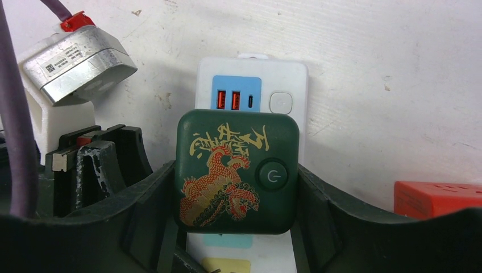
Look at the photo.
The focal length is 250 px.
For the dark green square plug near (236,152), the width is 2.1 inches.
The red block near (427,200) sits 5.0 inches from the camera.
